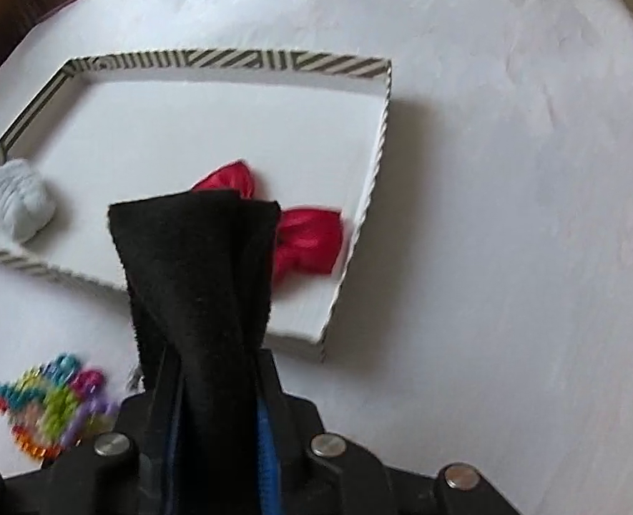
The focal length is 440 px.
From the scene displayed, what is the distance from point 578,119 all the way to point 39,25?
67.9cm

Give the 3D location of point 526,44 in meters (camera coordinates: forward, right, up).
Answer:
(0.343, 0.209, 0.190)

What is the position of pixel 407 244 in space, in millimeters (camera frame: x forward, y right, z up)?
(267, 57, 8)

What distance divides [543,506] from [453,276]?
14.4cm

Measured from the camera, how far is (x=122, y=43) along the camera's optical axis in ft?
1.337

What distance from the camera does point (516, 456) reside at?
0.198m

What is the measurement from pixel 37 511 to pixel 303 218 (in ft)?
0.730

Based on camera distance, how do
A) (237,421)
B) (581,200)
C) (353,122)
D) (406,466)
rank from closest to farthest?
(237,421), (406,466), (581,200), (353,122)

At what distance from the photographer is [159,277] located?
10.3cm

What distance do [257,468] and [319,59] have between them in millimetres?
307

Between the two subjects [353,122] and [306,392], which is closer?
[306,392]

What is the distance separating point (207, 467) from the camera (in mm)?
93

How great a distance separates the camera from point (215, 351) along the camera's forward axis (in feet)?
0.325

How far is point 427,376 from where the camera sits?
8.86 inches

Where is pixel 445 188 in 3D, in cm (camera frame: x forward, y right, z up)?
(28.7, 8.9, 4.5)

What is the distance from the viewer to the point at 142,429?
8.1cm

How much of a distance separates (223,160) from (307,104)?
0.275ft

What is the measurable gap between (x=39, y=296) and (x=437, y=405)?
0.268 metres

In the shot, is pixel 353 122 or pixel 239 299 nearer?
pixel 239 299

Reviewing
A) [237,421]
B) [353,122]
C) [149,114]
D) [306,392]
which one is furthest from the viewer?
[149,114]

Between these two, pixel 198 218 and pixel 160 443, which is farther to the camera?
pixel 198 218

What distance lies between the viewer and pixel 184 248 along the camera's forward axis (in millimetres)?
105

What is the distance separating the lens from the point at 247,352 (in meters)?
0.112
